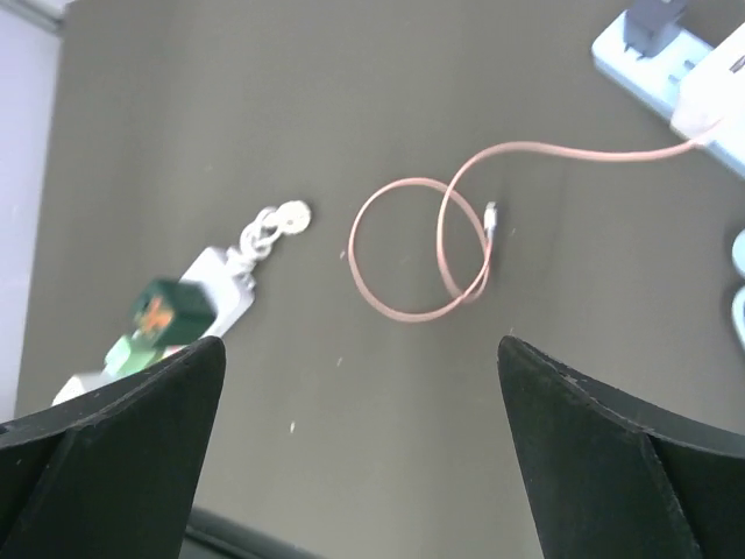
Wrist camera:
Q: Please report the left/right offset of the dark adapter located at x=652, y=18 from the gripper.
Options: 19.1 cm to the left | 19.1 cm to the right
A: 19.1 cm to the right
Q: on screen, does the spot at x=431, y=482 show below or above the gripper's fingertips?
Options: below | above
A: below
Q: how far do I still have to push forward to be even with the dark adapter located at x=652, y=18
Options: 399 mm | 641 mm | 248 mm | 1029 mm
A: 248 mm
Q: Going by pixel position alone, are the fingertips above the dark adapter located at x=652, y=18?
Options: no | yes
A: no
